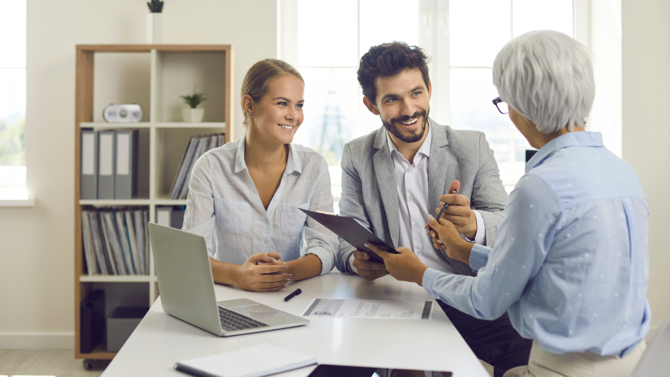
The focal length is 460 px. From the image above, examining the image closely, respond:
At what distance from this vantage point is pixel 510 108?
956 millimetres

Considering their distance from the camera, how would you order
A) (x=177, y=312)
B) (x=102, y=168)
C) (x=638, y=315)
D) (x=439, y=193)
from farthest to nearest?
(x=102, y=168)
(x=439, y=193)
(x=177, y=312)
(x=638, y=315)

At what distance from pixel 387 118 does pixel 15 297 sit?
250 cm

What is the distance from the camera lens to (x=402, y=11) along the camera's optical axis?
2801 mm

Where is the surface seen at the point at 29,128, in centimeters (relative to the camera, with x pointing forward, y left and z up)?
(264, 176, 34)

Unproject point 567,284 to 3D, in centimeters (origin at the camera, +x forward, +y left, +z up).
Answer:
(82, -41, -17)

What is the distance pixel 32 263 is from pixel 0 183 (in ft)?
1.86

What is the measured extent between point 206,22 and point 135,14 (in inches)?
16.2

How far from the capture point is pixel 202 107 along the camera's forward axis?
2627mm

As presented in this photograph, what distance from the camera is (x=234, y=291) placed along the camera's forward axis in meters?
1.32

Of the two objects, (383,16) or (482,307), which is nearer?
(482,307)

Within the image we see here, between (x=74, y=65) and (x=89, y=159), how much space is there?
593mm

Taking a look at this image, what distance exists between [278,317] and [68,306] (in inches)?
87.9

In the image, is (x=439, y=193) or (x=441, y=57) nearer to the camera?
(x=439, y=193)

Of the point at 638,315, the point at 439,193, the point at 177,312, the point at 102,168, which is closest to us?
the point at 638,315

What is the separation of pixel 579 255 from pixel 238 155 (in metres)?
1.17

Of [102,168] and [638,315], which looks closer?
[638,315]

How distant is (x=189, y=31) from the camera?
2.62 metres

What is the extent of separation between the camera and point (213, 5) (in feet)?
8.58

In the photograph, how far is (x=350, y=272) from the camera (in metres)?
1.55

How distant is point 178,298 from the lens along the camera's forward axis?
106cm

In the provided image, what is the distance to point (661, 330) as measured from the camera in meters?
0.79

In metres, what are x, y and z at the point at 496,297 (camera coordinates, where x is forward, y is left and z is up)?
(0.89, -0.31, -0.21)
